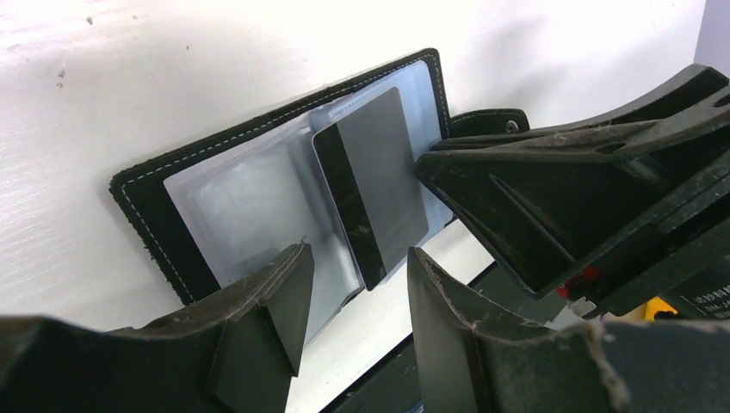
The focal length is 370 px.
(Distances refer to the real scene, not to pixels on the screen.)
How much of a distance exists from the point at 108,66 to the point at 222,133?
0.039 meters

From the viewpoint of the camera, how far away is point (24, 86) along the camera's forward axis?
0.101 metres

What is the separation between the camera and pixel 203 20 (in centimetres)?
12.4

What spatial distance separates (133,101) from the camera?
11.8cm

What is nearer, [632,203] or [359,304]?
[632,203]

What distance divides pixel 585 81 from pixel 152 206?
1.095ft

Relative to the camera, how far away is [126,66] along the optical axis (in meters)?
0.114

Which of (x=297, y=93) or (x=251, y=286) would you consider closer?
(x=251, y=286)

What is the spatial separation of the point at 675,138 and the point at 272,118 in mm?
139

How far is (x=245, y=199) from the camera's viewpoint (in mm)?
146

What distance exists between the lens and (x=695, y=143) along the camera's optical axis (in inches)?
4.78

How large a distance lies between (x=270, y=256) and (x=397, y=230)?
2.64 inches

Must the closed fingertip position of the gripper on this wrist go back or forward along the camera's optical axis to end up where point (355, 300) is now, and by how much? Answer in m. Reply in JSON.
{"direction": "forward", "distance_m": 0.058}

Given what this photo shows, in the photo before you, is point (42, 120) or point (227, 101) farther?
point (227, 101)

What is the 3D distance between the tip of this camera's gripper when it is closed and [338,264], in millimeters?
36

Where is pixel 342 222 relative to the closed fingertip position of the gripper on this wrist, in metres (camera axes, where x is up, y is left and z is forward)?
(0.011, 0.008, 0.018)

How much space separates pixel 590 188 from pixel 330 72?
115 millimetres

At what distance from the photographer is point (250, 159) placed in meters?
0.143

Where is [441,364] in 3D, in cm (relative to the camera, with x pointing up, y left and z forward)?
(-3.0, -1.4, 7.2)

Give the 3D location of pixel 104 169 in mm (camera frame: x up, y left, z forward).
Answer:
(13, 84, 117)

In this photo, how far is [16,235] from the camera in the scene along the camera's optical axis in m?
0.108

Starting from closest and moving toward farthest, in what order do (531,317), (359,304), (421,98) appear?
(421,98)
(359,304)
(531,317)

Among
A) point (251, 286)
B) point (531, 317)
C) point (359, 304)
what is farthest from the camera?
point (531, 317)

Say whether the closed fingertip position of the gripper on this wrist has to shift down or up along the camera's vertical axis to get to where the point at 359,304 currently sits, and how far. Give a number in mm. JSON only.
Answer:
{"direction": "down", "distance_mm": 36}

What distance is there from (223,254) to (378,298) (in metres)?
0.102

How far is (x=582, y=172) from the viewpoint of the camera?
0.142 m

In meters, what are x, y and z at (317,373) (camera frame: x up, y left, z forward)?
(-0.089, 0.029, 0.203)
